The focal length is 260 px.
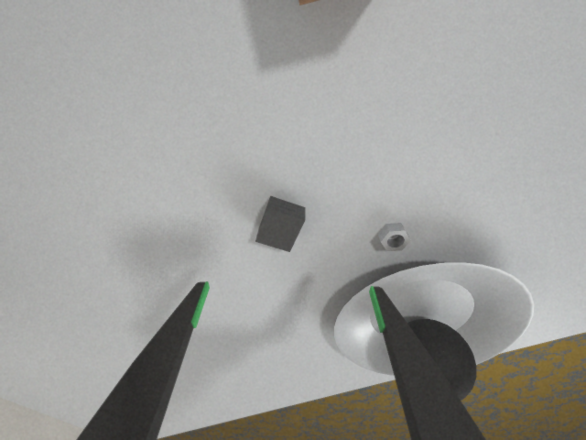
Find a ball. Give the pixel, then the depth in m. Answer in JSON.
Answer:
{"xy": [448, 353], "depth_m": 0.206}

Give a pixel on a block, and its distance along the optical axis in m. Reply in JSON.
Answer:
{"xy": [280, 224], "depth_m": 0.183}

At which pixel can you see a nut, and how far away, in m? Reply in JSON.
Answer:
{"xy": [395, 242], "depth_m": 0.205}

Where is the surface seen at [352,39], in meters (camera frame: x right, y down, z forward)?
(0.031, -0.094, 0.137)

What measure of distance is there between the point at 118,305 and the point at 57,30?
0.237 metres

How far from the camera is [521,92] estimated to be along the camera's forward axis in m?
0.147

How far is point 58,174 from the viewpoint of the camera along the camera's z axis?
0.189 meters

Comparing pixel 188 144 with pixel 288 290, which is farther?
pixel 288 290

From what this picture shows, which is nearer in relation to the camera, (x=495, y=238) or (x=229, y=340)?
(x=495, y=238)

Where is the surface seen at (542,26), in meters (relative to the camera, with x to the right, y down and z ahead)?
(0.124, -0.097, 0.131)

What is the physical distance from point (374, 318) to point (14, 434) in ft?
1.938

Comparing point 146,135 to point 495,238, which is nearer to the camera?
point 146,135

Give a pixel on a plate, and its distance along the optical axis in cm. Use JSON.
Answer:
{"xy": [443, 298], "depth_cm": 23.9}

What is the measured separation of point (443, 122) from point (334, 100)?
2.65 inches

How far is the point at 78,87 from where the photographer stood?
0.155 meters

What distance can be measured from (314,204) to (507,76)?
13.2 cm

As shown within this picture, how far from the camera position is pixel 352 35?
0.136 meters

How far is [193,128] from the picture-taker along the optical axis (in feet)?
0.545

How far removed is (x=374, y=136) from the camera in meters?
0.164

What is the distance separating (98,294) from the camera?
26.3cm

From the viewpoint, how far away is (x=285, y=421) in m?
2.298
